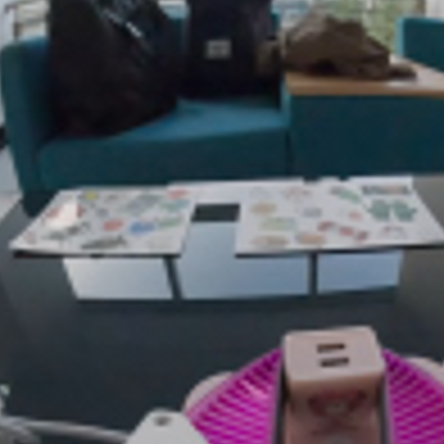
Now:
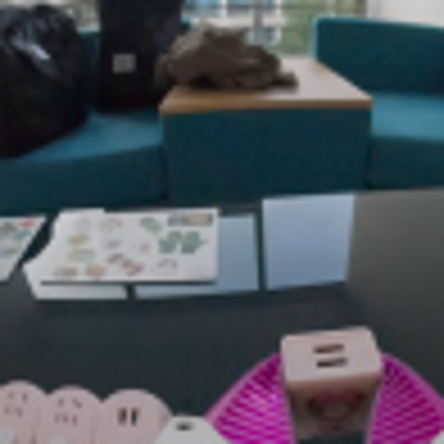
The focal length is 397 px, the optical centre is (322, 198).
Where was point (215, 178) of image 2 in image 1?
[340, 164]
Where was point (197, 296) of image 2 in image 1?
[438, 258]
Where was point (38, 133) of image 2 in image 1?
[134, 112]
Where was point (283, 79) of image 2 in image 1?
[399, 70]
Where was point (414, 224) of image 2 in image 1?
out of view
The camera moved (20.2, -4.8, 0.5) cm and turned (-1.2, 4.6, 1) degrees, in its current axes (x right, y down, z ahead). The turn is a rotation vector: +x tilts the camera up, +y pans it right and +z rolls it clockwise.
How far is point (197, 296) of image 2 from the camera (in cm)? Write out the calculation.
In image 1: (438, 258)
Lens distortion: too large to triangulate
Depth ≈ 36.4 cm
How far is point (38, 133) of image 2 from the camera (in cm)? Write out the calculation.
In image 1: (134, 112)
Lens distortion: too large to triangulate
Depth ≈ 79.8 cm
